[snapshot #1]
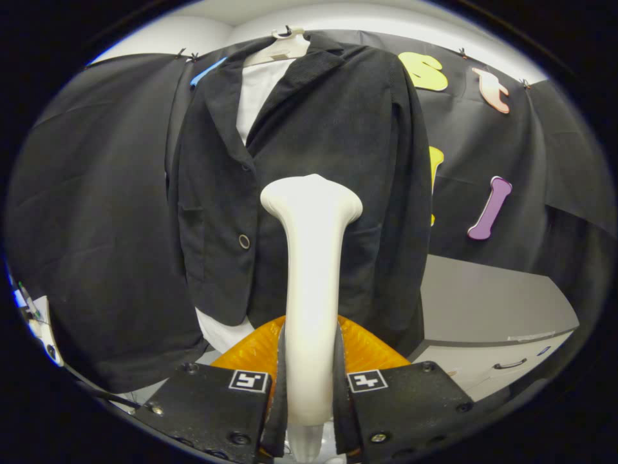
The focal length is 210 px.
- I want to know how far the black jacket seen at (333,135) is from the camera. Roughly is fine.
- approximately 234 mm
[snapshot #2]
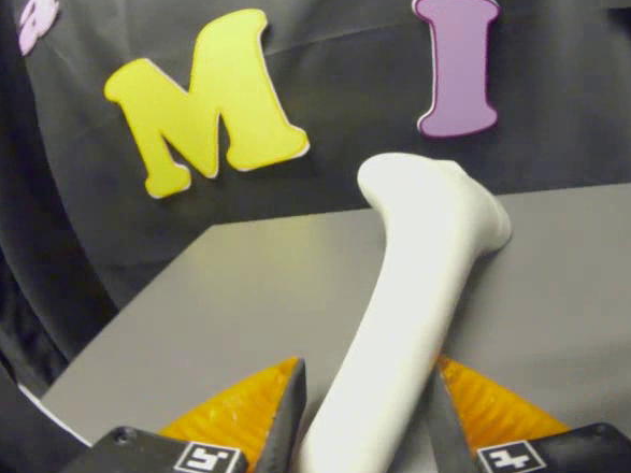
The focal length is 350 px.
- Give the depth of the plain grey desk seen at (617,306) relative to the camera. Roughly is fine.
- approximately 124 mm
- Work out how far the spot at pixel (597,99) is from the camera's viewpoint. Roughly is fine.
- approximately 381 mm
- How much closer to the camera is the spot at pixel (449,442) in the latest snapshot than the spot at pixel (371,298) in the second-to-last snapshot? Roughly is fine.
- 199 mm
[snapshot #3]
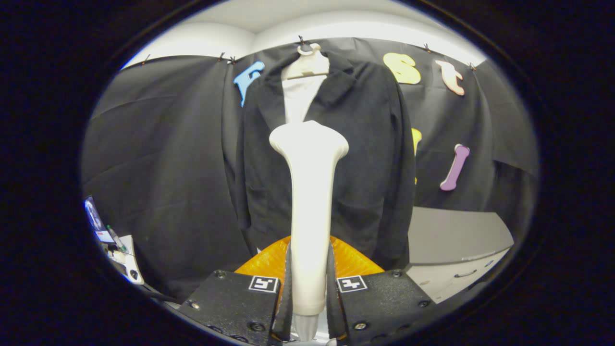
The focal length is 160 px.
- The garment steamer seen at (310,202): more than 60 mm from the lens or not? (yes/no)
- yes
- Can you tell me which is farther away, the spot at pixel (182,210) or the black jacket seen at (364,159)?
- the spot at pixel (182,210)
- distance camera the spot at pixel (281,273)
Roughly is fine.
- approximately 77 mm
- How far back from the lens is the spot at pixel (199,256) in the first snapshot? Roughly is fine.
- approximately 327 mm
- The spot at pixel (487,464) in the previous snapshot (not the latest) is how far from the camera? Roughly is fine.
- approximately 59 mm
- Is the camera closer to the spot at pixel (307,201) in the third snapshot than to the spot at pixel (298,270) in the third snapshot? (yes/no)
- no
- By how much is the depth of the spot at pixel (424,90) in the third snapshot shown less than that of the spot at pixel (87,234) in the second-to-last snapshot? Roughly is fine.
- 247 mm
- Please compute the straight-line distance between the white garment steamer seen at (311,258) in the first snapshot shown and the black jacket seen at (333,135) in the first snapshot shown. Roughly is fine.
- approximately 191 mm
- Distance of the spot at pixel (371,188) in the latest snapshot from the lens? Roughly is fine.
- approximately 285 mm
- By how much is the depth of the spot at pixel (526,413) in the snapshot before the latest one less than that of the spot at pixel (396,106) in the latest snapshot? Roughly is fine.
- 179 mm
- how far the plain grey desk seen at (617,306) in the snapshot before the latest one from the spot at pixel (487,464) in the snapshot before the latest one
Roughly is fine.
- approximately 134 mm
